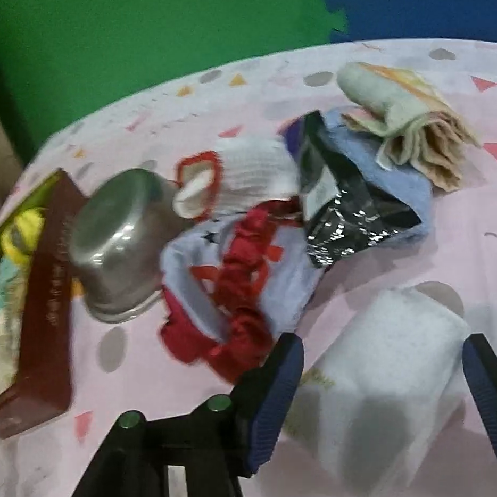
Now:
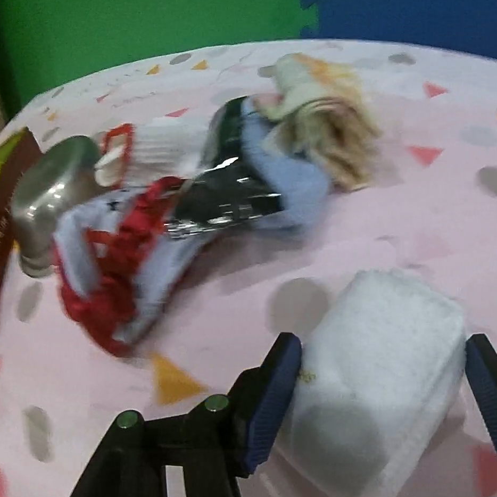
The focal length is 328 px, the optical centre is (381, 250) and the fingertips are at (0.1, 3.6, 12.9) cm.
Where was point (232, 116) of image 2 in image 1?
[317, 131]
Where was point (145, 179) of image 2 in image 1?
[237, 206]
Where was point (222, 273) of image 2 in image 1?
[346, 289]
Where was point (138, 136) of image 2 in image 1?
[224, 163]
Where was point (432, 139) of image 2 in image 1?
out of view
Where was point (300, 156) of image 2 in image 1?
[406, 166]
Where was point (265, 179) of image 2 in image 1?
[390, 193]
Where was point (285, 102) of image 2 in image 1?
[389, 118]
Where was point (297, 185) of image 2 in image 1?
[413, 195]
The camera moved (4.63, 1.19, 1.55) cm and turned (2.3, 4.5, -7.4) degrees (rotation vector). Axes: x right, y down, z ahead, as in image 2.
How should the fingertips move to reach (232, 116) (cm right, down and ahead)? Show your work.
In image 1: (317, 131)
Lens distortion: too large to triangulate
Depth ≈ 17.0 cm
Right of the camera ≈ -8.9 cm
Down from the camera ≈ -8.0 cm
From the fingertips = (right, down, depth) − fingertips = (-8.9, -8.0, 17.0) − (0.1, 3.6, 12.9) = (-9.0, -11.6, 4.1) cm
Between the fingers? no
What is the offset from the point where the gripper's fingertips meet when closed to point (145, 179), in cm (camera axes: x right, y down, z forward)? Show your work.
In image 1: (237, 206)
Lens distortion: too large to triangulate
Depth ≈ 15.4 cm
Right of the camera ≈ -14.0 cm
Down from the camera ≈ -4.2 cm
From the fingertips = (right, down, depth) − fingertips = (-14.0, -4.2, 15.4) − (0.1, 3.6, 12.9) = (-14.1, -7.8, 2.5) cm
Between the fingers? no
